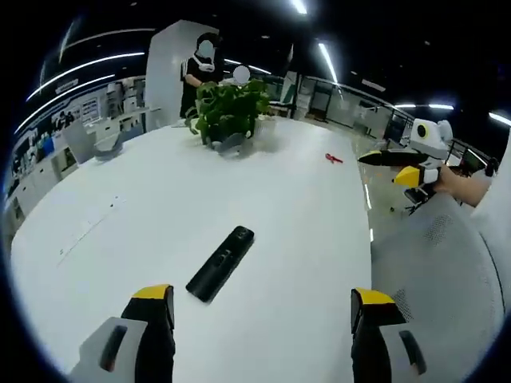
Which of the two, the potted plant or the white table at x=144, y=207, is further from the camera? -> The potted plant, I'd say.
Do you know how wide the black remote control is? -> Maybe 42 millimeters.
